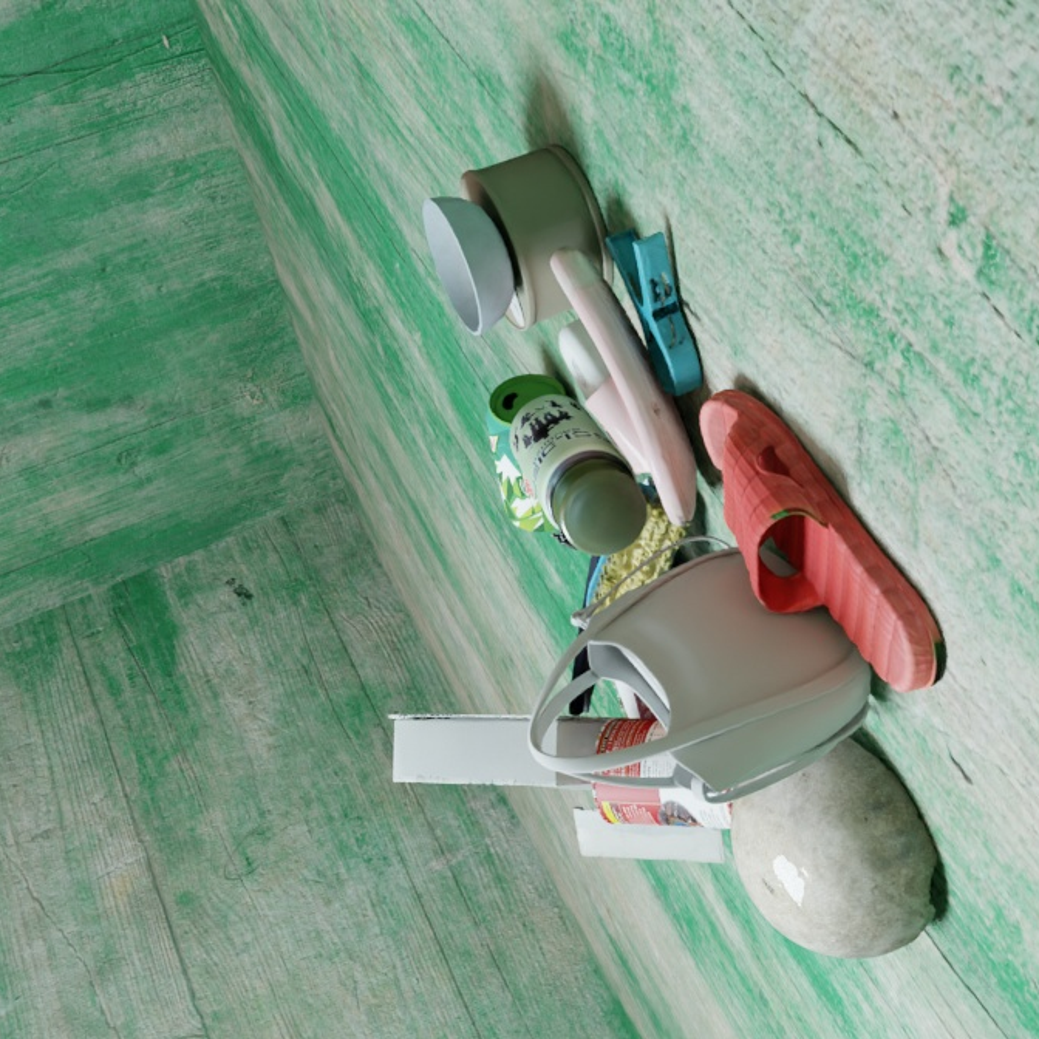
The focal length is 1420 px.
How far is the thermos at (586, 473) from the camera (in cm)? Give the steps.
Edges: (523, 406), (629, 546)
Physical span parallel to the image plane: about 14.0 cm
Apparent span = sqrt((629 - 523)^2 + (546 - 406)^2) = 176 px
Distance = focal length * physical span / apparent span = 1420 * 14.0 / 176 = 113.0 cm
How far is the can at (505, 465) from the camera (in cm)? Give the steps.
Edges: (533, 374), (518, 528)
Physical span parallel to the image plane: about 15.0 cm
Apparent span = sqrt((533 - 518)^2 + (528 - 374)^2) = 155 px
Distance = focal length * physical span / apparent span = 1420 * 15.0 / 155 = 137.4 cm
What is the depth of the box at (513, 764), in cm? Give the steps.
Edges: (392, 777), (691, 794)
Physical span parallel to the image plane: about 27.3 cm
Apparent span = sqrt((691 - 392)^2 + (794 - 777)^2) = 299 px
Distance = focal length * physical span / apparent span = 1420 * 27.3 / 299 = 129.7 cm
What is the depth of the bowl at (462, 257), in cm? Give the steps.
Edges: (436, 197), (487, 331)
Physical span parallel to the image plane: about 10.8 cm
Apparent span = sqrt((487 - 436)^2 + (331 - 197)^2) = 143 px
Distance = focal length * physical span / apparent span = 1420 * 10.8 / 143 = 107.2 cm
